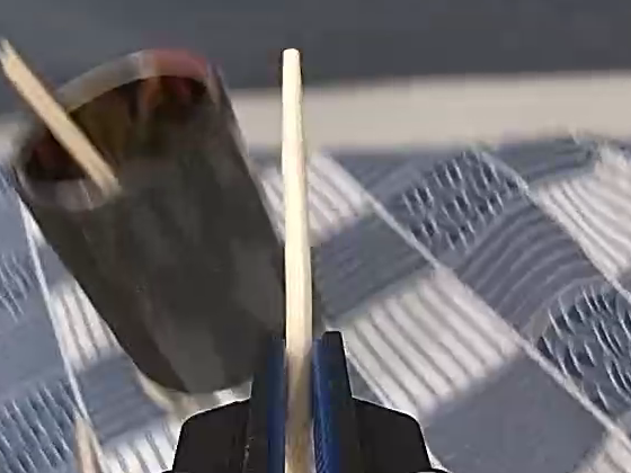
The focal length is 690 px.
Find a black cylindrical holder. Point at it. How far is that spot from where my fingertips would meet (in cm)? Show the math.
Where the fingertips would meet: pixel (289, 377), depth ≈ 12.9 cm
Black cylindrical holder: pixel (175, 256), depth ≈ 29.8 cm
Ahead = object depth − fingertip depth = 29.8 − 12.9 = 16.9 cm
Right of the fingertips ≈ -4.8 cm
Down from the fingertips ≈ -0.6 cm
Total distance = √(ahead² + right² + down²) = √(16.9² + (-4.8)² + (-0.6)²) = 17.6 cm
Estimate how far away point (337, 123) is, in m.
0.520
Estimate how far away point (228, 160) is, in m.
0.305
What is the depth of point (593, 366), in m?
0.314
